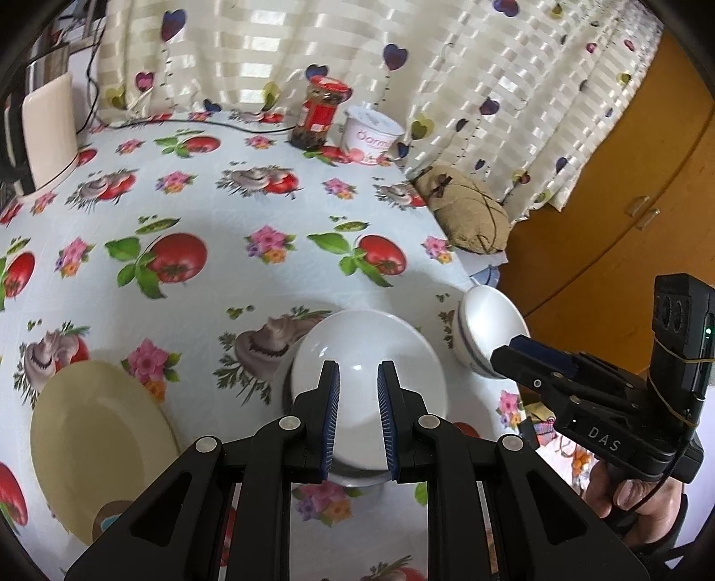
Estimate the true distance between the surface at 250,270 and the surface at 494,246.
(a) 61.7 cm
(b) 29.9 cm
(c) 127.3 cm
a
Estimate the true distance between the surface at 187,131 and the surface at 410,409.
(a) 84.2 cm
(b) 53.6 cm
b
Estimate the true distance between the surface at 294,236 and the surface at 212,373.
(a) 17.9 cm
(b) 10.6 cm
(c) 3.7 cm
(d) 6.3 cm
a
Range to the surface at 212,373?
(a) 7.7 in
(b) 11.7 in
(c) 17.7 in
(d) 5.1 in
a
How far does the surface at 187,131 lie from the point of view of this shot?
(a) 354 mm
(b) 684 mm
a
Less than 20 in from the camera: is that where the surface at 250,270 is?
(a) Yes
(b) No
a
